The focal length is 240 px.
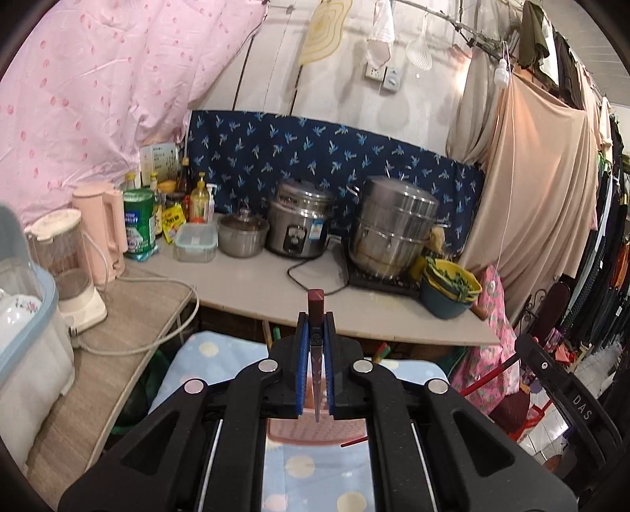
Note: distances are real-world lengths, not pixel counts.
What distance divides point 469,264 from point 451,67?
42.08 inches

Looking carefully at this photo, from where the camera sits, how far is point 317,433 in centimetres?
32.1

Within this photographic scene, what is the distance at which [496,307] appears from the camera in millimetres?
843

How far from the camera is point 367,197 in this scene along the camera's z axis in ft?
2.531

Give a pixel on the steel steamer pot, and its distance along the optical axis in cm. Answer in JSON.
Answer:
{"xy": [394, 225], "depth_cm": 72.4}

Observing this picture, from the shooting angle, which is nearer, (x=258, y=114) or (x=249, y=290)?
(x=249, y=290)

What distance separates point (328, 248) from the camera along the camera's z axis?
1064 mm

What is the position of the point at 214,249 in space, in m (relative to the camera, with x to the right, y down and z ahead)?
(-0.336, -0.019, 0.754)

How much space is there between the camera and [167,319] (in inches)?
17.73

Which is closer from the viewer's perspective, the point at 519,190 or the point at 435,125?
the point at 519,190

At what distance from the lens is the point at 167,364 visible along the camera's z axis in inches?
22.97

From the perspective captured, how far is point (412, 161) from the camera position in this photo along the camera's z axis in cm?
97.6

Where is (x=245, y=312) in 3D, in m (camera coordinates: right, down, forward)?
(-0.182, 0.146, 0.593)

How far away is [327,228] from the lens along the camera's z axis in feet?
2.917

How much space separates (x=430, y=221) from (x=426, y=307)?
1.006 ft

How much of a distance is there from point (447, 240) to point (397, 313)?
53.1 cm

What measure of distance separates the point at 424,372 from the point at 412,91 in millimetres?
1208
